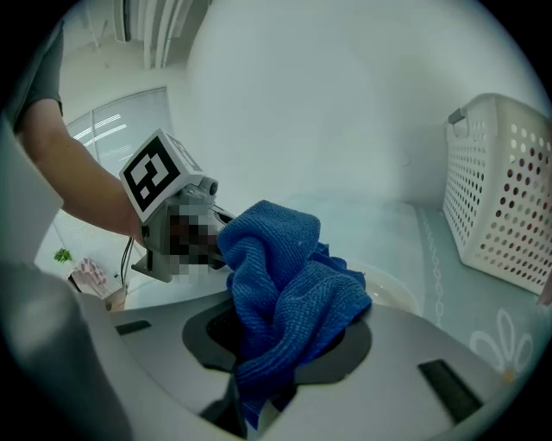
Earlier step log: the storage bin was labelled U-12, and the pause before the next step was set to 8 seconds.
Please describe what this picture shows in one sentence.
A wide-angle view shows a gripper holding a crumpled blue fabric item, with a person's arm and a second device bearing a black-and-white marker on the left and a white perforated basket on the right.

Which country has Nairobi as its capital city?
Kenya

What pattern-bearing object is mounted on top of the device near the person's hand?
A black-and-white marker cube

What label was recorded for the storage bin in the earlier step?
The storage bin was labelled U-12.

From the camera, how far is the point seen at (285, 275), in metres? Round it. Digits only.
0.07

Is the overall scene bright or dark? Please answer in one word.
Bright

